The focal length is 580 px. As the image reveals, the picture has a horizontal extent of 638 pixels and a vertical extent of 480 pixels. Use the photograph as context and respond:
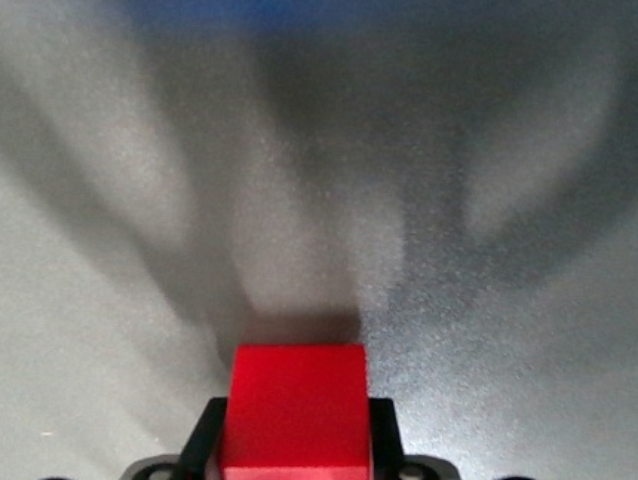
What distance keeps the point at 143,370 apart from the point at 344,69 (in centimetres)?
10.5

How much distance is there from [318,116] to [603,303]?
0.09 m

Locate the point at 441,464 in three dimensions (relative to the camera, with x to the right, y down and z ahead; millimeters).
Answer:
(28, 50, 129)

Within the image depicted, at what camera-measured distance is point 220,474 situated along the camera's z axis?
0.14 metres

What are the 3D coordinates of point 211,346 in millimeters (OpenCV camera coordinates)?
(-28, 28, 149)

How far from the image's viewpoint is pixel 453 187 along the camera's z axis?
11.0 centimetres

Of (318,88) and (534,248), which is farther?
(534,248)

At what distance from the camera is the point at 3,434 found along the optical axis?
185 mm

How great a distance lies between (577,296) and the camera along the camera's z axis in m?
0.14

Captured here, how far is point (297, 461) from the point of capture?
0.13m

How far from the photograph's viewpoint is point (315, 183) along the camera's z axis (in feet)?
0.36

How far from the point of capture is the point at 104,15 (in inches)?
3.33

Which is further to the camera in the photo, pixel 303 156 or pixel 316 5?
pixel 303 156

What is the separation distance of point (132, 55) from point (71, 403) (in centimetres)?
12.1

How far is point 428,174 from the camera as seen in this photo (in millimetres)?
107

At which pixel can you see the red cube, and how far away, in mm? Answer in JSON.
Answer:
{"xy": [296, 431], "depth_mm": 132}

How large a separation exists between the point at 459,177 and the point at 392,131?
1.7 centimetres

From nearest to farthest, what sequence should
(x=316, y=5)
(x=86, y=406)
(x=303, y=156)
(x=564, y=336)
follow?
(x=316, y=5)
(x=303, y=156)
(x=564, y=336)
(x=86, y=406)
